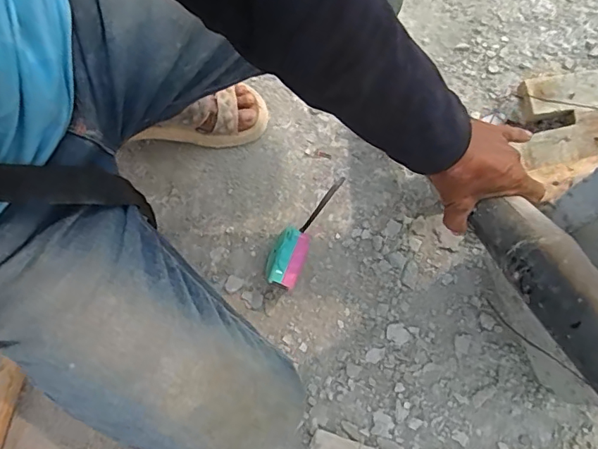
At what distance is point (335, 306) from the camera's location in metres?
0.667

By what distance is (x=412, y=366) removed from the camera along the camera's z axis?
634mm

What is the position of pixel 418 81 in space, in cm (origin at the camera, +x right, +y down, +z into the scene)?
(9.4, -11.3, 37.1)

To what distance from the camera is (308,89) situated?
369 mm

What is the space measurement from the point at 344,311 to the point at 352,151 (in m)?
0.246

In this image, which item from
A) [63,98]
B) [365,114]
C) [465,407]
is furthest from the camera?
[465,407]

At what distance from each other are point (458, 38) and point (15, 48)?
664mm

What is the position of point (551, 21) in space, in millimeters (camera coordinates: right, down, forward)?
(436, -351, 802)

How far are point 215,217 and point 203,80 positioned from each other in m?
0.287

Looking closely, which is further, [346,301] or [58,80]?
[346,301]

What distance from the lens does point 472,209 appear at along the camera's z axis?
1.579 ft

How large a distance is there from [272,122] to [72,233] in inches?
15.96

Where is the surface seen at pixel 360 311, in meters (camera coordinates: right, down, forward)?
(0.084, 0.118, 0.663)

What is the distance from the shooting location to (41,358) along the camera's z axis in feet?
1.316

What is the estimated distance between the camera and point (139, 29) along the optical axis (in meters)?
0.434

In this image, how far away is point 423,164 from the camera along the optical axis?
1.399ft

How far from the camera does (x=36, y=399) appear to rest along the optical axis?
25.93 inches

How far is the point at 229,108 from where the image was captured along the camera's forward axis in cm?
72.2

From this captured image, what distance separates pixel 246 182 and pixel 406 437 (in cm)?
41.3

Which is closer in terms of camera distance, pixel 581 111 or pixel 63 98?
pixel 63 98

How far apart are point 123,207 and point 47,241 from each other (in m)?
0.073

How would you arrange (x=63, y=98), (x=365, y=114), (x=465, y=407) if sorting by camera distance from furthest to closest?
(x=465, y=407) > (x=63, y=98) > (x=365, y=114)
